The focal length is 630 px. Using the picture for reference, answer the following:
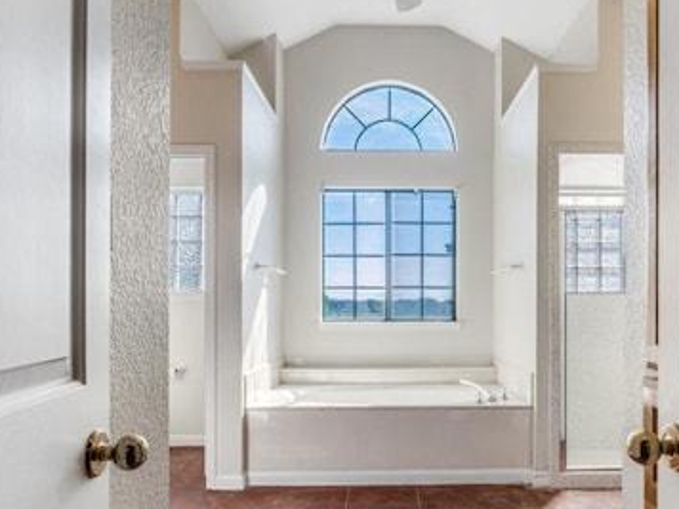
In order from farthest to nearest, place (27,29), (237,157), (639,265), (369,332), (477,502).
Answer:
(369,332)
(237,157)
(477,502)
(639,265)
(27,29)

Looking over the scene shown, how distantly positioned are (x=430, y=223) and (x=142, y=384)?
4.02 meters

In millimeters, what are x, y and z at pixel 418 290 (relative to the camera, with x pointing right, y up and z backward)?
(653, -302, -5110)

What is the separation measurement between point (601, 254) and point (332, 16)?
2682mm

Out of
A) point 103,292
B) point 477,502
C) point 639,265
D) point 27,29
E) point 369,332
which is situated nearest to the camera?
point 27,29

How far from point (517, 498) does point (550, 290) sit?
1.19m

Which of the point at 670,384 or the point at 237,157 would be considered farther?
the point at 237,157

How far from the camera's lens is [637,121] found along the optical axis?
1349 millimetres

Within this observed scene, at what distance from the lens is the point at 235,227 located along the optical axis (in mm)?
3814

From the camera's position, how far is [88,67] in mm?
860

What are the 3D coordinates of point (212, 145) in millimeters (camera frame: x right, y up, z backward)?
(-726, 623, -3852)

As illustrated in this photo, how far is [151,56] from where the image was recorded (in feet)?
4.80

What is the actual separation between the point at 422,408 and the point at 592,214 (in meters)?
1.63

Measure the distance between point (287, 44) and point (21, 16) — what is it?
15.2 ft

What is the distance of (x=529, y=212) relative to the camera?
3815mm

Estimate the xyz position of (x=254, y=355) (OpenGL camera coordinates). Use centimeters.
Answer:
(-53, -65, -407)

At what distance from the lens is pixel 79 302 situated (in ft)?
2.69

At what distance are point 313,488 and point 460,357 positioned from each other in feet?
5.99

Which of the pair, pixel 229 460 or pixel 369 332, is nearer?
pixel 229 460

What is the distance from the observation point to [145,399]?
1.34 meters

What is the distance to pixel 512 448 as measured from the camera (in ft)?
11.8

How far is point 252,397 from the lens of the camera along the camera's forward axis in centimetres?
387
